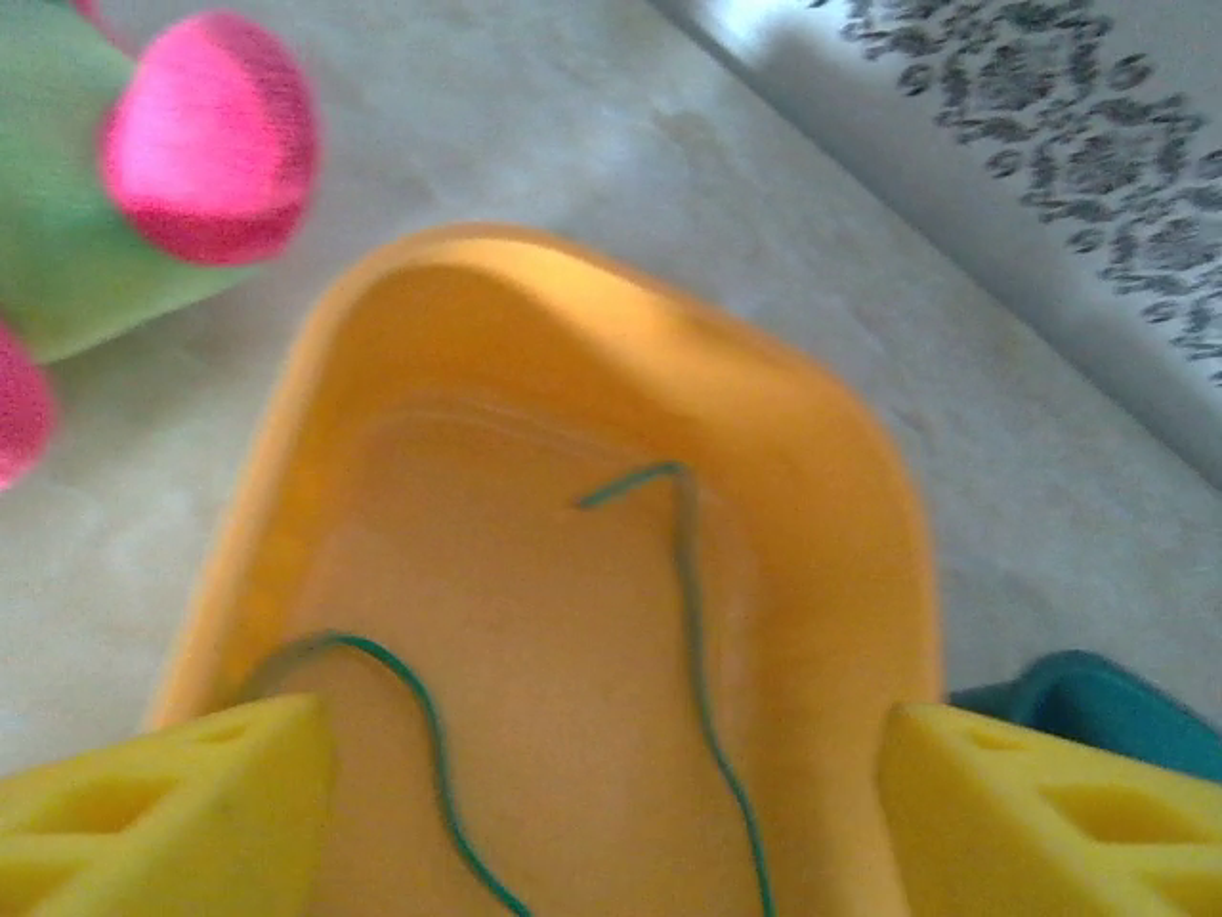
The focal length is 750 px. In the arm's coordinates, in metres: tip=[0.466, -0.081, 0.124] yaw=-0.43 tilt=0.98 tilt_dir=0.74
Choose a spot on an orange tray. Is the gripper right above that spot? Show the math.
Orange tray: at (575, 287)
Where the gripper would land: (379, 760)
Offset right in the picture ≈ 0.017 m
Offset up in the picture ≈ 0.104 m
Picture right, in the arm's axes = (cos(yaw), sin(yaw)) = (cos(-0.43), sin(-0.43)) = (0.909, -0.417)
Picture up, in the arm's axes = (-sin(yaw), cos(yaw)) = (0.417, 0.909)
Move = offset right × picture right + offset up × picture up = 0.017 × (0.909, -0.417) + 0.104 × (0.417, 0.909) = (0.059, 0.087) m
Goal = tip + move = (0.466, -0.081) + (0.059, 0.087) = (0.525, 0.006) m
Length of the move = √(0.059² + 0.087²) = 0.105 m
Lined up (within 0.02 m)? 0.105 ≥ 0.02, so no
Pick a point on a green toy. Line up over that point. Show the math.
Green toy: at (77, 230)
Where the gripper would land: (379, 760)
Offset right in the picture ≈ -0.079 m
Offset up in the picture ≈ 0.085 m
Picture right, in the arm's axes = (cos(yaw), sin(yaw)) = (cos(-0.43), sin(-0.43)) = (0.909, -0.417)
Picture up, in the arm's axes = (-sin(yaw), cos(yaw)) = (0.417, 0.909)
Move = offset right × picture right + offset up × picture up = -0.079 × (0.909, -0.417) + 0.085 × (0.417, 0.909) = (-0.036, 0.110) m
Goal = tip + move = (0.466, -0.081) + (-0.036, 0.110) = (0.430, 0.029) m
Length of the move = √((-0.036)² + 0.110²) = 0.116 m
Lined up before moving (within 0.02 m)? 0.116 ≥ 0.02, so no
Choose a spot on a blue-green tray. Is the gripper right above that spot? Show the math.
Blue-green tray: at (1089, 698)
Where the gripper would land: (379, 760)
Offset right in the picture ≈ 0.194 m
Offset up in the picture ≈ 0.020 m
Picture right, in the arm's axes = (cos(yaw), sin(yaw)) = (cos(-0.43), sin(-0.43)) = (0.909, -0.417)
Picture up, in the arm's axes = (-sin(yaw), cos(yaw)) = (0.417, 0.909)
Move = offset right × picture right + offset up × picture up = 0.194 × (0.909, -0.417) + 0.020 × (0.417, 0.909) = (0.185, -0.063) m
Goal = tip + move = (0.466, -0.081) + (0.185, -0.063) = (0.651, -0.144) m
Length of the move = √(0.185² + (-0.063)²) = 0.195 m
Lined up (within 0.02 m)? 0.195 ≥ 0.02, so no
